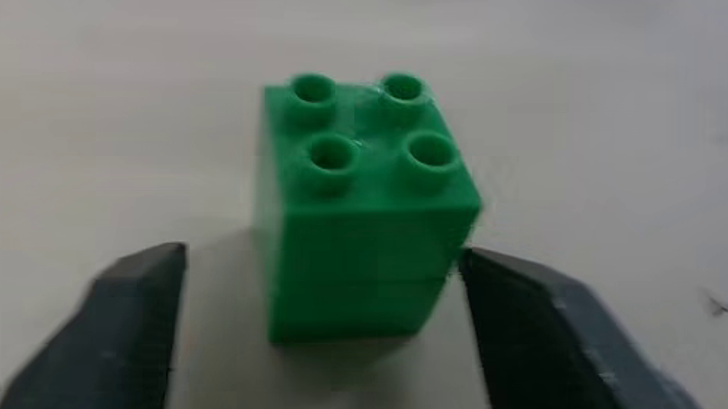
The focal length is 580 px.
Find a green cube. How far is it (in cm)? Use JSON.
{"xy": [365, 211], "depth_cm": 8.6}
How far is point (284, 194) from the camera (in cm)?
8.6
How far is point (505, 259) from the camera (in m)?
0.095
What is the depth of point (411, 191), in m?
0.088
